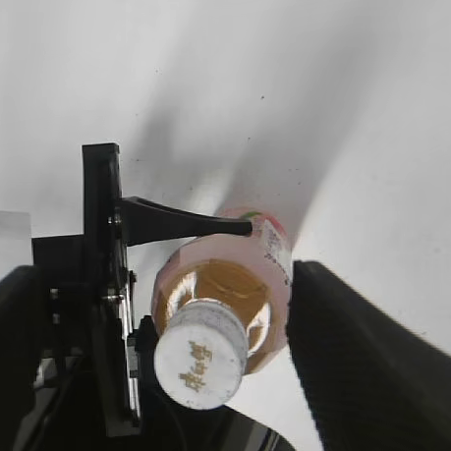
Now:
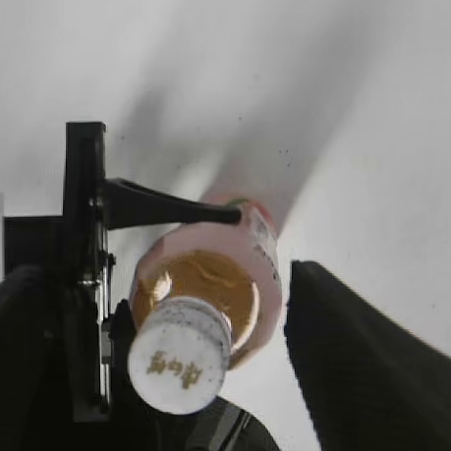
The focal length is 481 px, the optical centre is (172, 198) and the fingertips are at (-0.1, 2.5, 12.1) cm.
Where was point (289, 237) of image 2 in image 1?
[302, 247]
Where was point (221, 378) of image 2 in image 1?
[239, 377]
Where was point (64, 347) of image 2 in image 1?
[93, 362]
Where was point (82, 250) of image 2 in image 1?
[103, 267]
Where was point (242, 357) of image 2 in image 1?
[260, 361]
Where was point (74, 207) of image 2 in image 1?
[94, 226]
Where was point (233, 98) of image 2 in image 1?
[242, 119]
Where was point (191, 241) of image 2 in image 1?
[205, 251]
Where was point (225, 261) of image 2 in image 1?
[238, 269]
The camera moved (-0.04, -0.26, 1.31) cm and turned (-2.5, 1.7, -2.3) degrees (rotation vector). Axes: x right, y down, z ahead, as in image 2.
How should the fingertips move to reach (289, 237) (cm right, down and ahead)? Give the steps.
Match in image 1: (302, 247)
Lens distortion: small
Corrected for the turn = (302, 247) rotated by (2.5, -1.7, 2.3) degrees = (285, 230)
Disparity in y = 230 - 237 = -7 px, too small to triangulate
Estimated depth ~ 34.3 cm
Right of the camera = (x - centre x) * depth / focal length = (289 - 172) * 34.3 / 481 = 8.3 cm
Down from the camera = (y - centre y) * depth / focal length = (237 - 198) * 34.3 / 481 = 2.8 cm
From the fingertips = (right, down, depth) - fingertips = (8.3, 2.8, 34.3) - (-0.1, 2.5, 12.1) = (8.4, 0.3, 22.2) cm
Would the fingertips close on that exact spot? no
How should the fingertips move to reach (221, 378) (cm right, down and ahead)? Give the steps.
Match in image 1: (239, 377)
Lens distortion: small
Corrected for the turn = (239, 377) rotated by (2.5, -1.7, 2.3) degrees = (217, 355)
Disparity in y = 355 - 378 = -23 px
Pixels from centre = 355 - 198 = 157 px
Depth = (focal length * move down - pixels from centre * move ahead) / disparity = (481 * (-0.26) - 157 * 1.31) / (-23) = (-125.06 - 205.67) / (-23) = -330.73 / (-23) = 14.4 cm
Right of the camera = (x - centre x) * depth / focal length = (221 - 172) * 14.4 / 481 = 1.5 cm
Down from the camera = (y - centre y) * depth / focal length = (378 - 198) * 14.4 / 481 = 5.4 cm
From the fingertips = (right, down, depth) - fingertips = (1.5, 5.4, 14.4) - (-0.1, 2.5, 12.1) = (1.6, 2.9, 2.3) cm
Would the fingertips close on that exact spot? no
